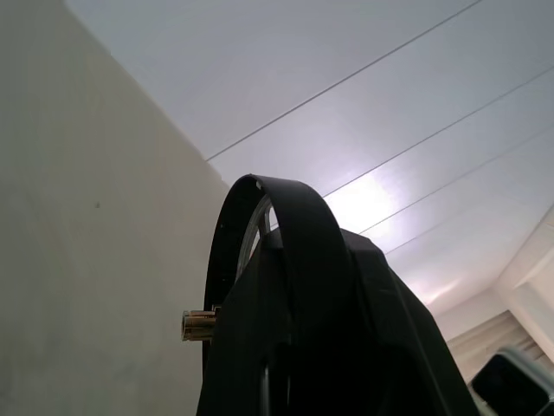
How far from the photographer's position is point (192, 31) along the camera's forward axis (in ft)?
1.986

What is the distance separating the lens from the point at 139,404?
210mm

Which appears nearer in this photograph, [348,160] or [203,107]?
[203,107]

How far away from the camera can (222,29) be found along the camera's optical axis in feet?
2.046

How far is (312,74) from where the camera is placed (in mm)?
776

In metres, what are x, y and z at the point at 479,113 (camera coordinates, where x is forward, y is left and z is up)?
(1.029, -0.637, 0.296)

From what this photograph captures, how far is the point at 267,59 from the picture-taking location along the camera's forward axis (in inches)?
27.80

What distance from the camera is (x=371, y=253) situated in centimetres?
7.2

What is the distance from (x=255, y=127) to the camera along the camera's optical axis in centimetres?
82.8

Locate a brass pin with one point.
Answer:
[199,325]

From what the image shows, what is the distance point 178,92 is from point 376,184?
0.713m

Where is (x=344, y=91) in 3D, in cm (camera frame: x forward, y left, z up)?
(83.0, -17.4, 29.1)

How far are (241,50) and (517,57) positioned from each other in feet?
2.528

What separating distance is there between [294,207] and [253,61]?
692 millimetres

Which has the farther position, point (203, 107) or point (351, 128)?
point (351, 128)

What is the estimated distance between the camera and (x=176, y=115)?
0.721 metres

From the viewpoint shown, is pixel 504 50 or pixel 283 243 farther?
pixel 504 50

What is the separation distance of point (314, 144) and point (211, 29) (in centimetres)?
41.6
